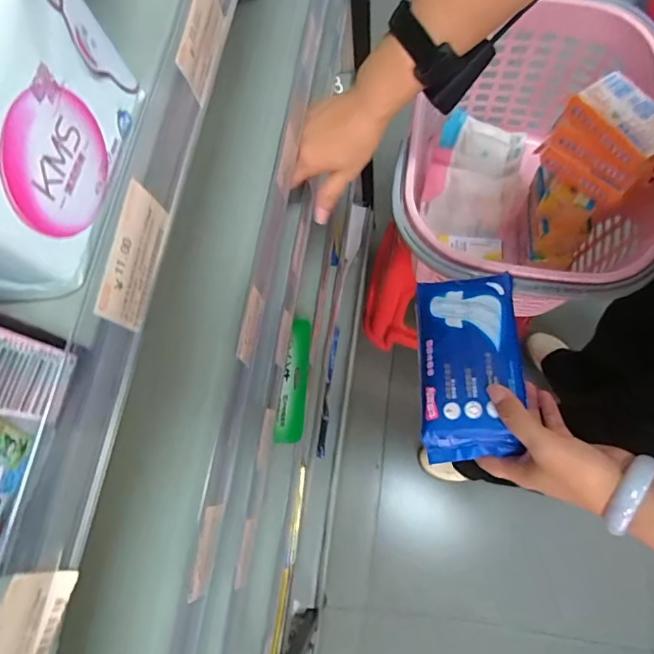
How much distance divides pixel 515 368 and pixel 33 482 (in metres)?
0.33

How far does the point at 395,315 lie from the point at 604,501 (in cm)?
75.6

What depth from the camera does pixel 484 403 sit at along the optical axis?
377 mm

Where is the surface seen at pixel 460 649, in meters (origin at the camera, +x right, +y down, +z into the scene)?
(0.303, 0.724, 1.099)

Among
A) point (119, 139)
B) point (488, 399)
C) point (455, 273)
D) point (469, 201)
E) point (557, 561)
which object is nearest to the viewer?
point (119, 139)

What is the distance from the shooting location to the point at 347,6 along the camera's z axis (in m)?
0.65

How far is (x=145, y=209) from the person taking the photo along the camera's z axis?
0.20 m

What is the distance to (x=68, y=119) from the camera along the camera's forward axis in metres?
0.17

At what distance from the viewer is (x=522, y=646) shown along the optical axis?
1059 mm

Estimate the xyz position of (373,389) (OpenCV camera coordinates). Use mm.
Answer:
(111, 144, 1122)

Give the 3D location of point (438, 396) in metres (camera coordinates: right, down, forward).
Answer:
(0.092, 0.056, 0.393)

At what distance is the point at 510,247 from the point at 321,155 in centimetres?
45.5

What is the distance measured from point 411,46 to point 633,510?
0.38 m

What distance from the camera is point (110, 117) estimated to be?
192 millimetres

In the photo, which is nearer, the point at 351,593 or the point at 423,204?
the point at 423,204

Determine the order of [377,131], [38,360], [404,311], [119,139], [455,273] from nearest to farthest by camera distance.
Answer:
[38,360], [119,139], [377,131], [455,273], [404,311]

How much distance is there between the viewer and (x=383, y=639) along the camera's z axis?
1.15m

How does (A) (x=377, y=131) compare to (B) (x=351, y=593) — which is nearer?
(A) (x=377, y=131)

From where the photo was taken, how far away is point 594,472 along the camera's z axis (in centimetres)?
32.6

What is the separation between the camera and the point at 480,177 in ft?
2.22

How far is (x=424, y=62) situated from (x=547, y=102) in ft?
1.55

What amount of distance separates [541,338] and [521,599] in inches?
24.72

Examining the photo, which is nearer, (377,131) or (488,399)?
(488,399)
